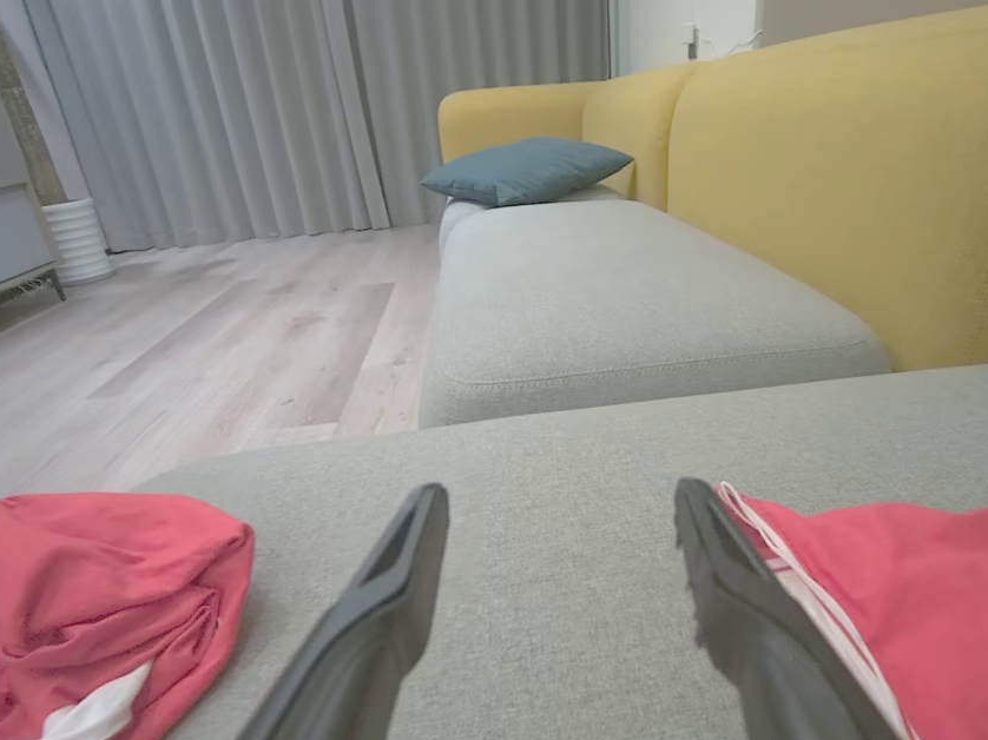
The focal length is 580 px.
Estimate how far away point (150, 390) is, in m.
1.51
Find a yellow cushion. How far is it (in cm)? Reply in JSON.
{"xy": [975, 160], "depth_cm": 57.7}
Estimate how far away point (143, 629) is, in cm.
24.4
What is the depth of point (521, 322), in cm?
70.3
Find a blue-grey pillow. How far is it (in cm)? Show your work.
Position in the image: (535, 169)
Opposite edges: (440, 194), (614, 150)
Size in pixels = √((614 - 440)² + (194 - 150)²) = 179 px
Actual size ≈ 53.8 cm
Distance from the camera = focal length · actual size / size in pixels = 580 · 53.8 / 179 = 174.3 cm
